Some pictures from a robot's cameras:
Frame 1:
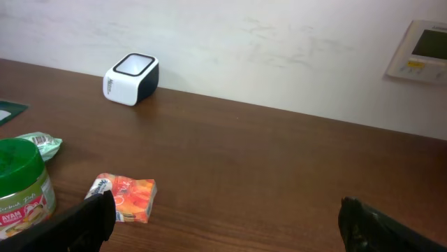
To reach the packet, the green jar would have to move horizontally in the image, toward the right.
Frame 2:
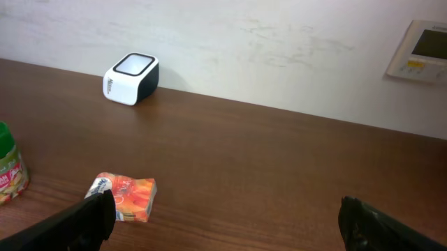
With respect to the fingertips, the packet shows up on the left side of the frame.
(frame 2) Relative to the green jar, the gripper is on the right.
